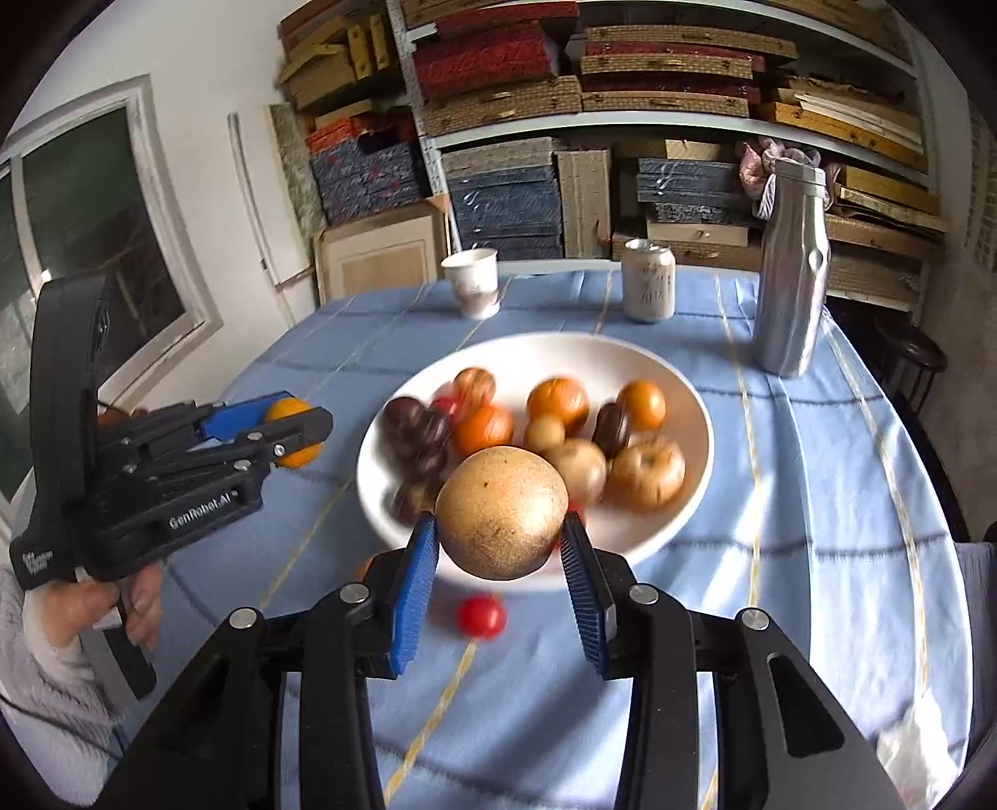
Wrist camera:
**Question:** Edge to edge, how wide is the round brown fruit?
[1] 4.0 cm
[2] 7.5 cm
[3] 2.1 cm
[4] 14.2 cm
**Answer:** 1

**Question:** Please report the distance between the lens and the round brown fruit.
[1] 11.0 cm
[2] 6.3 cm
[3] 3.7 cm
**Answer:** 1

**Question:** So how far is the bowl at (698,448) from the small red tomato at (480,617)?
[1] 26.4 cm
[2] 40.4 cm
[3] 17.2 cm
**Answer:** 3

**Question:** the depth at the small red tomato?
[1] 4.4 cm
[2] 18.4 cm
[3] 2.1 cm
[4] 9.0 cm
**Answer:** 2

**Question:** If I'm looking through this camera, how far away is the bowl?
[1] 10.9 cm
[2] 5.1 cm
[3] 23.1 cm
[4] 2.4 cm
**Answer:** 3

